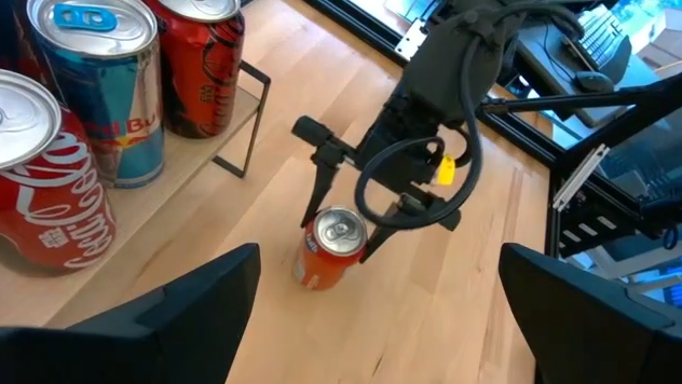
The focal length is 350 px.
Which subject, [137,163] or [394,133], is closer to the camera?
[137,163]

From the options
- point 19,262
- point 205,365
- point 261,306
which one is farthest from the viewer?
point 261,306

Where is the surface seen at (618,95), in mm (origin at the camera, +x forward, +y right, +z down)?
(618, 499, -174)

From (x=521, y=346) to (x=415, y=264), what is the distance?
20.0 cm

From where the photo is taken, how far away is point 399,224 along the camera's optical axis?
0.308 meters

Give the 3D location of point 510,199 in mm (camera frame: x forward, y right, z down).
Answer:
(666, 327, 13)

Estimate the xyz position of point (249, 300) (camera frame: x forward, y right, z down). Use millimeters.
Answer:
(98, -26, 31)

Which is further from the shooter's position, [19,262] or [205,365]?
[19,262]

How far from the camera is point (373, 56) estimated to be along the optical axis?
72.4 cm

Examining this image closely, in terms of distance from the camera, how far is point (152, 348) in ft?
0.190

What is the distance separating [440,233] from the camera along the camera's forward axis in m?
0.556

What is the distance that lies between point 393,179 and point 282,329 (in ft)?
0.727

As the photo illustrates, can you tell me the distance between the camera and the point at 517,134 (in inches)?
29.87

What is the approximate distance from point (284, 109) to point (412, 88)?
344 mm

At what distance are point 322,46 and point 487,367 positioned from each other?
0.608 m

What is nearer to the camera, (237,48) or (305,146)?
(237,48)

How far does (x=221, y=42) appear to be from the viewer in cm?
22.9

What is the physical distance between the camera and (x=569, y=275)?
0.079m

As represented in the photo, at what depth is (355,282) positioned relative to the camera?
46.1 cm

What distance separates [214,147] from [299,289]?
8.11 inches

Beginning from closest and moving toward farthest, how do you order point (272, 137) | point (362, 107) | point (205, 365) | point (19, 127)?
point (205, 365)
point (19, 127)
point (272, 137)
point (362, 107)

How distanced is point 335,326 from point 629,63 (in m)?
1.258

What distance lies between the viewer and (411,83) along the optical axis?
10.05 inches
